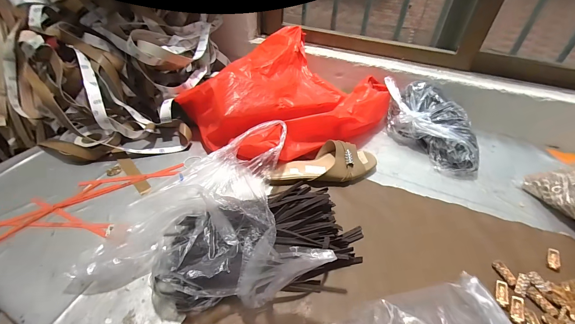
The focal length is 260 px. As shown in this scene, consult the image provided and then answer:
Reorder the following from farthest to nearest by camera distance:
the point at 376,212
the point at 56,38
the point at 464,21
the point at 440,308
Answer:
the point at 464,21
the point at 56,38
the point at 376,212
the point at 440,308

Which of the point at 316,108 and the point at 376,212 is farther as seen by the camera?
the point at 316,108

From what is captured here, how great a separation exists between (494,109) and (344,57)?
1.365ft

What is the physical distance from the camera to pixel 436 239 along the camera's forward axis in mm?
435

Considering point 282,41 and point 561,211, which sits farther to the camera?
point 282,41

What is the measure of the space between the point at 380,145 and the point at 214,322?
507 mm

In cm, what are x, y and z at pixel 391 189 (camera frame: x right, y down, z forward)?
(20.6, 5.4, 52.5)

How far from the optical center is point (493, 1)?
0.60 meters

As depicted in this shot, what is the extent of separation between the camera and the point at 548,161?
2.020 feet

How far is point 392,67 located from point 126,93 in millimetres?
684

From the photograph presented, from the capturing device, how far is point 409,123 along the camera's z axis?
618 millimetres

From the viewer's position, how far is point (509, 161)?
61.5 cm

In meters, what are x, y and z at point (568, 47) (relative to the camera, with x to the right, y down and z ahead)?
(0.711, -0.290, 0.667)

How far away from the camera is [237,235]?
35.6 centimetres

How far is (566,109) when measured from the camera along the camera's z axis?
613mm

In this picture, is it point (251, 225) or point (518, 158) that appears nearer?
point (251, 225)

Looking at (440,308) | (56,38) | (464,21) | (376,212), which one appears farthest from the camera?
(464,21)

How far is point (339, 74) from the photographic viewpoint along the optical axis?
0.79 metres

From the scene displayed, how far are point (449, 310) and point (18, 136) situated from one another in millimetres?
1015

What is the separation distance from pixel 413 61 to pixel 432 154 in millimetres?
300

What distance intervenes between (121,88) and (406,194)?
2.177 feet

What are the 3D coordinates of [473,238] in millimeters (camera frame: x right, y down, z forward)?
(309, 126, 437)

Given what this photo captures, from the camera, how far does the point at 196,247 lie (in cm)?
33.9
